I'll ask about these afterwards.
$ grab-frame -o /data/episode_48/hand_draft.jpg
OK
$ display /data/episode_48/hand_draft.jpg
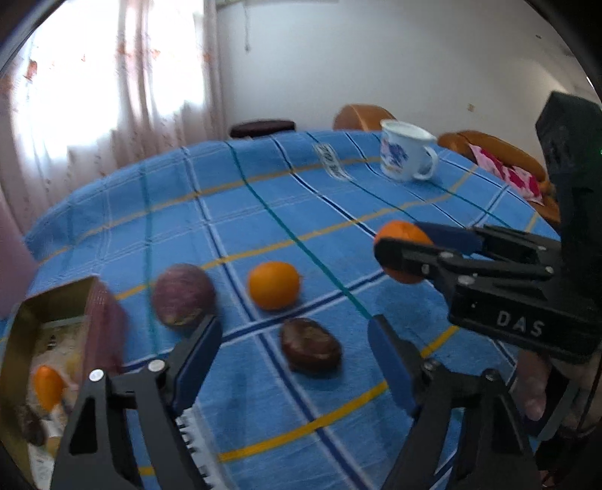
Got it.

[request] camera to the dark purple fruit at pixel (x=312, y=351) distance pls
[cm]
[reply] The dark purple fruit at pixel (x=312, y=351) lies at roughly 12.0 cm from the camera.
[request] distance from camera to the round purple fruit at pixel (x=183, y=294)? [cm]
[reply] By my estimate, the round purple fruit at pixel (x=183, y=294) is 13.2 cm from the camera.
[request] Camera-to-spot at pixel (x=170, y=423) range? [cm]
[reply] The range from the camera to the spot at pixel (x=170, y=423) is 4.5 cm.
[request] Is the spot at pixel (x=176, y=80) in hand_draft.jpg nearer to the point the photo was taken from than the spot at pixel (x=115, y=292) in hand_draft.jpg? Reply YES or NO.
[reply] NO
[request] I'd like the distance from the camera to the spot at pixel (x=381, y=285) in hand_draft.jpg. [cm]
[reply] The spot at pixel (x=381, y=285) in hand_draft.jpg sits 18.7 cm from the camera.
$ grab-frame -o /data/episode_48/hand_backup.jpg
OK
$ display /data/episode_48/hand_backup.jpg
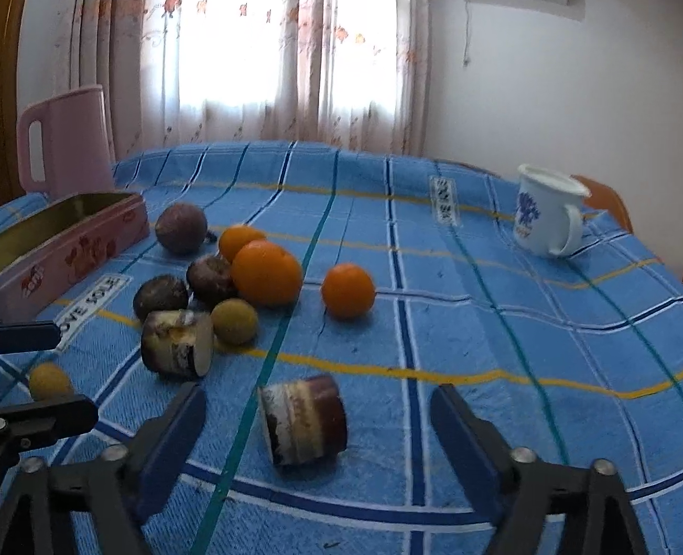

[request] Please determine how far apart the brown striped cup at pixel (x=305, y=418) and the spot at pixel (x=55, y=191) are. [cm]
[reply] In the real scene, the brown striped cup at pixel (x=305, y=418) and the spot at pixel (x=55, y=191) are separated by 58.6 cm, point to point.
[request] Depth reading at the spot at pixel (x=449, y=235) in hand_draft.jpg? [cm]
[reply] The picture puts the spot at pixel (x=449, y=235) in hand_draft.jpg at a depth of 13.6 cm.
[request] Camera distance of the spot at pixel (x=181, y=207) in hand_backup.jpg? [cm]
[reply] The distance between the lens and the spot at pixel (x=181, y=207) in hand_backup.jpg is 24.8 cm.
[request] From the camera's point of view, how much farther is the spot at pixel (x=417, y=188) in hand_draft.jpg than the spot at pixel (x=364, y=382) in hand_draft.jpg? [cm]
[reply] Relative to the camera, the spot at pixel (x=417, y=188) in hand_draft.jpg is deeper than the spot at pixel (x=364, y=382) in hand_draft.jpg by 21.8 cm.
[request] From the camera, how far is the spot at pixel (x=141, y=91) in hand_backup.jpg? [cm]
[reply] Along the camera's viewing axis, the spot at pixel (x=141, y=91) in hand_backup.jpg is 85.1 cm out.
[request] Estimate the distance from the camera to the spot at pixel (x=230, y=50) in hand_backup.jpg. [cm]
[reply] In camera coordinates, the spot at pixel (x=230, y=50) in hand_backup.jpg has a depth of 105.0 cm.
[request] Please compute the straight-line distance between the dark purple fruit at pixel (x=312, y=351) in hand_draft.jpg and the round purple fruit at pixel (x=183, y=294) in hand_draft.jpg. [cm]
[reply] The Euclidean distance from the dark purple fruit at pixel (x=312, y=351) in hand_draft.jpg to the round purple fruit at pixel (x=183, y=294) in hand_draft.jpg measures 8.5 cm.
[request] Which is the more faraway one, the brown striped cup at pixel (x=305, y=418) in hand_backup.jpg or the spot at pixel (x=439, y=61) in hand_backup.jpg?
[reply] Of the brown striped cup at pixel (x=305, y=418) in hand_backup.jpg and the spot at pixel (x=439, y=61) in hand_backup.jpg, the one sitting further away is the spot at pixel (x=439, y=61) in hand_backup.jpg.
